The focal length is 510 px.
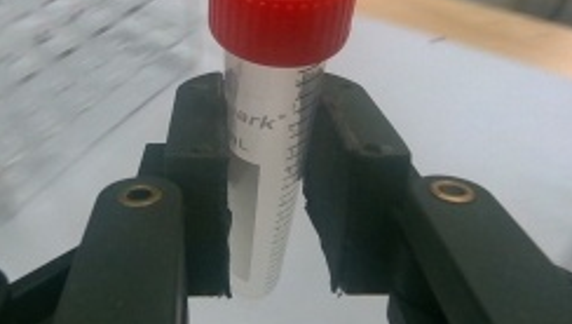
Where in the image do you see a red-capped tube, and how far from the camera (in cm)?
(275, 111), 8.1 cm

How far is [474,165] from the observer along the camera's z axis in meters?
0.288

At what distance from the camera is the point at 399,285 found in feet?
0.273

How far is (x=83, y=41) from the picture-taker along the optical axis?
0.240 metres

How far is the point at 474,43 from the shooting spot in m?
0.406

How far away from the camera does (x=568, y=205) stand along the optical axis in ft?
0.895

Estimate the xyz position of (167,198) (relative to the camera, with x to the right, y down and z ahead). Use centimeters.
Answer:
(-1.7, 0.5, 7.1)

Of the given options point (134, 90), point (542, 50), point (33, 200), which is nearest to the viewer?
point (33, 200)

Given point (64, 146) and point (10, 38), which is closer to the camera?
point (10, 38)

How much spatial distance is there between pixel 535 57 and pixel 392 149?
367 millimetres

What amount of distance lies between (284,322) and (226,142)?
6.24 inches

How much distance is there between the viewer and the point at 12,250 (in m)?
0.235

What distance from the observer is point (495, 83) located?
13.27 inches

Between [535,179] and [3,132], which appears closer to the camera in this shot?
[3,132]

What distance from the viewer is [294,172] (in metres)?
0.096

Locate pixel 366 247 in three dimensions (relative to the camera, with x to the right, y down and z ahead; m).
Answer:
(0.012, 0.013, 0.083)

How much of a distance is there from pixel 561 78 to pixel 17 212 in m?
0.336

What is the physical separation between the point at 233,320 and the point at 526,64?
0.294 meters
